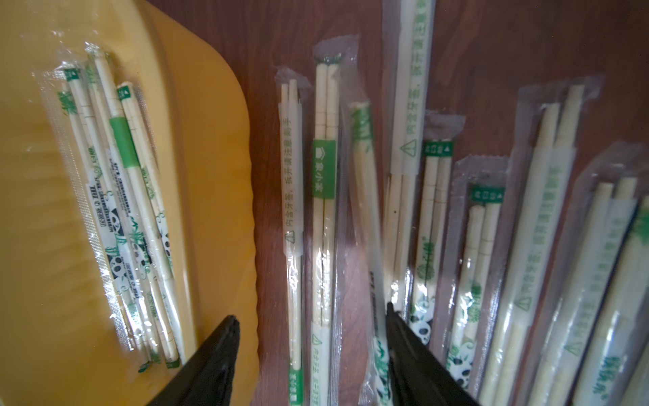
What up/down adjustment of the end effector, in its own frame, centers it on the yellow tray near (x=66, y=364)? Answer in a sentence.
On the wrist cam picture, the yellow tray is away from where the fingers aim, vertically, by 7.3 cm down.
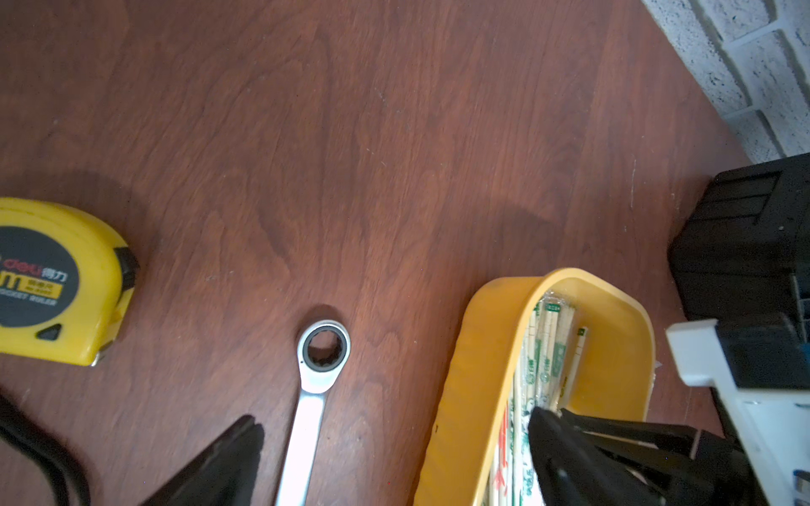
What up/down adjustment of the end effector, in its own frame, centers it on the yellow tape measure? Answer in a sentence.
On the wrist cam picture, the yellow tape measure is away from where the fingers aim, vertically, by 3.7 cm up.
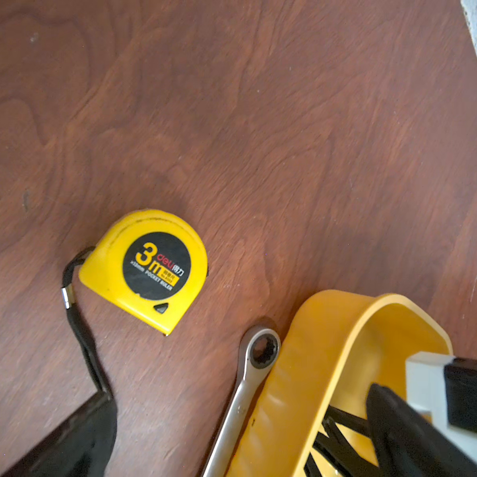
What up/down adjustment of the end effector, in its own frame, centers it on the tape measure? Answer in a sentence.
On the wrist cam picture, the tape measure is away from where the fingers aim, vertically, by 1.5 cm up.
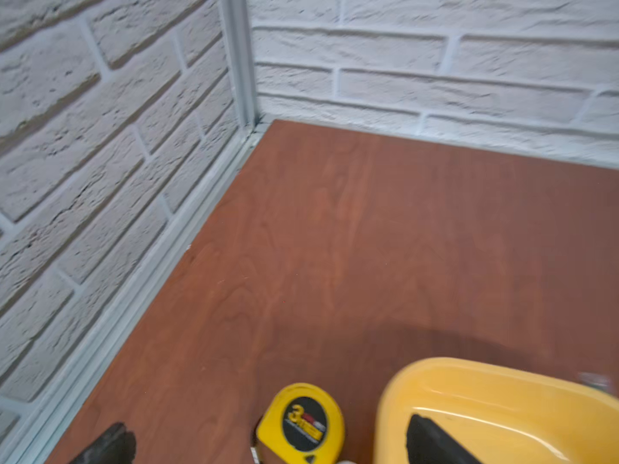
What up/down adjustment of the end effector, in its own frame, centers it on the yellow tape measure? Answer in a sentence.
On the wrist cam picture, the yellow tape measure is away from where the fingers aim, vertically, by 11.0 cm down.
